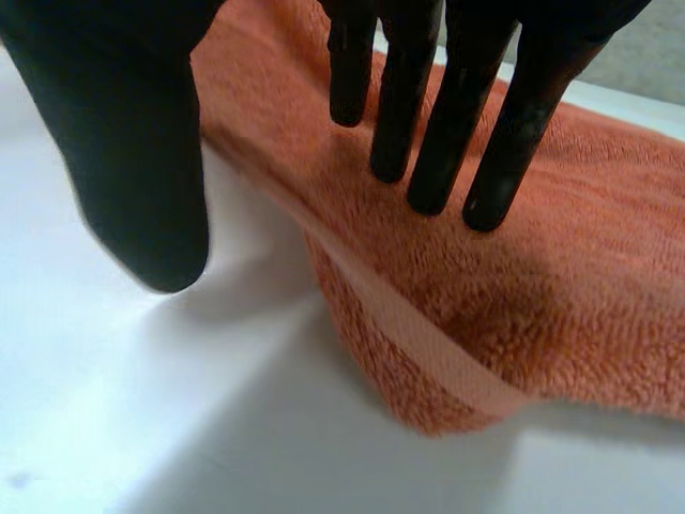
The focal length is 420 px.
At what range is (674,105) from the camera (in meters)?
0.561

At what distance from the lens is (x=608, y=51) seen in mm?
577

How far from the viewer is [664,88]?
565mm
